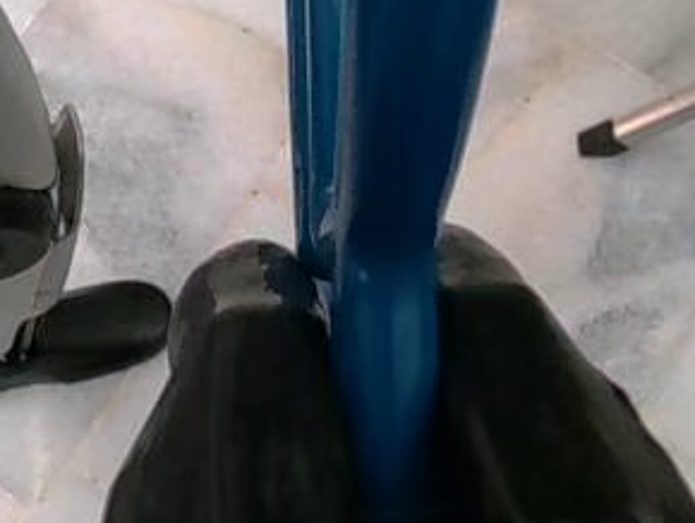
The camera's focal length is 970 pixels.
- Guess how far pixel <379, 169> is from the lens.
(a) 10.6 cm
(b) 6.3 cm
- (b)
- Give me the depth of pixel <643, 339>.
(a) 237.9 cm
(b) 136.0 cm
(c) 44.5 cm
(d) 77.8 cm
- (d)
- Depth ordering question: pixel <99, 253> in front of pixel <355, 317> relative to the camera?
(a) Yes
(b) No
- (b)
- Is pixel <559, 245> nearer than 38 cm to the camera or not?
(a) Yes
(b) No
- (b)
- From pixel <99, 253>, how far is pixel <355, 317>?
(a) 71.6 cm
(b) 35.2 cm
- (a)
